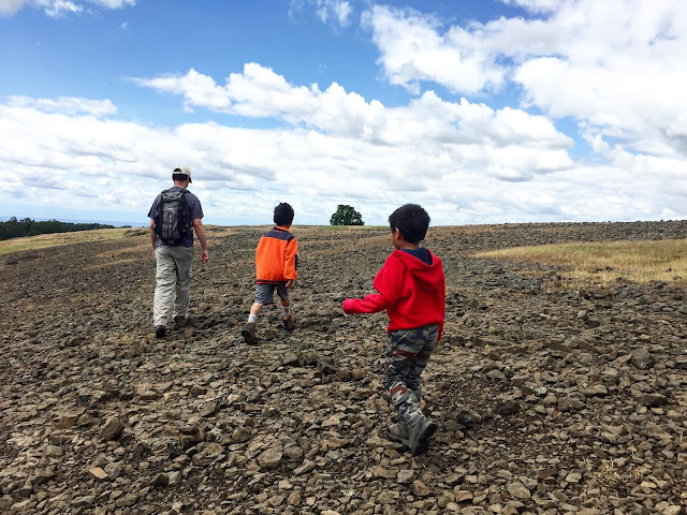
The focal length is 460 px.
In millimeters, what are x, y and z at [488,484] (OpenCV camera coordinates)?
(1434, 2238, 4570)

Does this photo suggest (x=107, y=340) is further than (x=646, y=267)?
No

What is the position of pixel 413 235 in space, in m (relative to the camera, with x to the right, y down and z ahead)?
(0.79, -0.25, 5.18)

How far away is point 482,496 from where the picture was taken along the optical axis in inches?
172

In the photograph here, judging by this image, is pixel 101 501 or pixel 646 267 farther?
pixel 646 267

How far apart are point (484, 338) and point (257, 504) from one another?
18.4 feet

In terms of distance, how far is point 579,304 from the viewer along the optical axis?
36.1ft

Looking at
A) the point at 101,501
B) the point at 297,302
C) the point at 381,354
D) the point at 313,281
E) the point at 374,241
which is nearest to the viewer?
the point at 101,501

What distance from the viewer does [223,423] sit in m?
6.09

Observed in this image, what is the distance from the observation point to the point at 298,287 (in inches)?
630

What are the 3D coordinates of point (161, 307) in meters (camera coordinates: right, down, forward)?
(-4.04, 1.11, 10.30)

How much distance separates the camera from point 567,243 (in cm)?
2411

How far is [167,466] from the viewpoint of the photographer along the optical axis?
5.39m

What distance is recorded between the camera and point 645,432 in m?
5.09

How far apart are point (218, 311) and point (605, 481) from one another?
401 inches

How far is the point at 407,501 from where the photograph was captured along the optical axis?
4438 millimetres

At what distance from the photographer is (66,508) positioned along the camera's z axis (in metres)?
4.88

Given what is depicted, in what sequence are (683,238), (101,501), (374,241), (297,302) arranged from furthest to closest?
(374,241) > (683,238) > (297,302) > (101,501)

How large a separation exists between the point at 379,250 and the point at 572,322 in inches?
642

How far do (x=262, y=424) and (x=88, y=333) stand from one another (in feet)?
26.3

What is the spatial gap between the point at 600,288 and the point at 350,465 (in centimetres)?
1018

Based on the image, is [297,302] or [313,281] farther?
[313,281]

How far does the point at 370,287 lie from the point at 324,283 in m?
1.99
